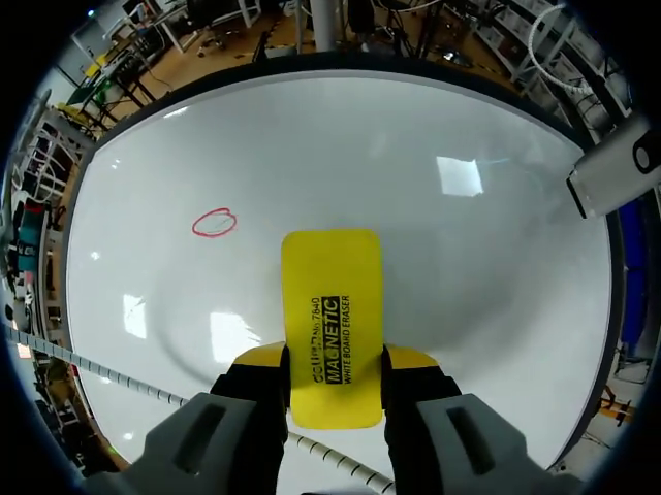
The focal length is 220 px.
Which is the more distant of point (222, 309) and the eraser near (331, 290)?
Point (222, 309)

Give me the depth of the red circle near (214, 221). A rough figure will do.
About 14 centimetres

camera to point (417, 318) distance pls
A rough figure will do.
About 12 centimetres

distance from camera to point (419, 130)? A rough figure will do.
About 14 centimetres

